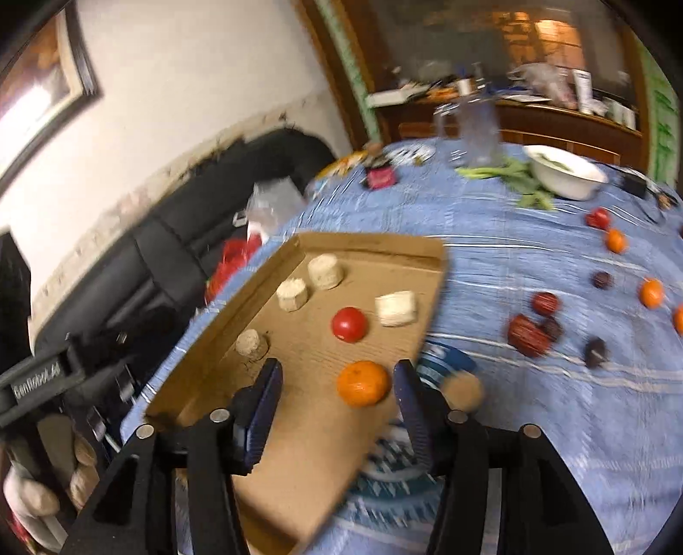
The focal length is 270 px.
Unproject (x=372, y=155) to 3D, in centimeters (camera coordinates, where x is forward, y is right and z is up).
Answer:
(42.6, 5.4, 21.5)

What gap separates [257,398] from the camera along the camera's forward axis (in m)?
0.08

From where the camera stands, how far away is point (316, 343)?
0.808ft

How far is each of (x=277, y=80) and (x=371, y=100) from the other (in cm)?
61.6

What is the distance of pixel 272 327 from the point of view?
28.1 cm

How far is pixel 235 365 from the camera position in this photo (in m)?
0.25

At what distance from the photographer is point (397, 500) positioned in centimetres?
12.5

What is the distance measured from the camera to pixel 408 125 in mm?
1056

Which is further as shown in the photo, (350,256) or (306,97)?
(306,97)

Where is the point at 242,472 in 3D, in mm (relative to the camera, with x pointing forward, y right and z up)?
(57, -28, -56)

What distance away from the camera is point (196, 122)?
1012mm

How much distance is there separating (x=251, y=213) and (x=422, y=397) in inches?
31.86

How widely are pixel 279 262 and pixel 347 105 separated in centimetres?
135.1

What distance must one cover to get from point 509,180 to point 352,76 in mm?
1299

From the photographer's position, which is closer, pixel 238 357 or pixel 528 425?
pixel 528 425

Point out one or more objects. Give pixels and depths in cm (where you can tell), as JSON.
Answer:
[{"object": "shallow cardboard box", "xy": [370, 246], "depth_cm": 30.2}, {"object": "white bowl", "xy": [564, 170]}, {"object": "red tomato", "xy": [349, 324], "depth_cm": 22.4}]

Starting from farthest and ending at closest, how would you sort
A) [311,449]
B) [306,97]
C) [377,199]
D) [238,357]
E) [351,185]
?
1. [306,97]
2. [351,185]
3. [377,199]
4. [238,357]
5. [311,449]

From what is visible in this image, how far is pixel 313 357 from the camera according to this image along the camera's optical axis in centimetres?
23.4
